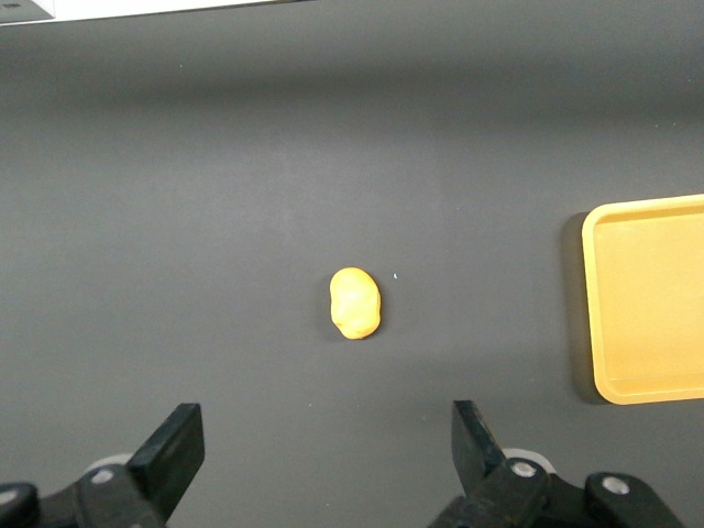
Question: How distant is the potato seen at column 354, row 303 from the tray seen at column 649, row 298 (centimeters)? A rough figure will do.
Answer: 40 cm

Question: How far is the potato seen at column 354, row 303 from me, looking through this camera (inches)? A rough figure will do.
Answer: 22 in

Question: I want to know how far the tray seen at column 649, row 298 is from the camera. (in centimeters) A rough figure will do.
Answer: 58 cm

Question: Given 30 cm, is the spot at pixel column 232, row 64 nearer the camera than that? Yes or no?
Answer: no

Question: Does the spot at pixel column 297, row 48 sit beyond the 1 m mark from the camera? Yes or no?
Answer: no

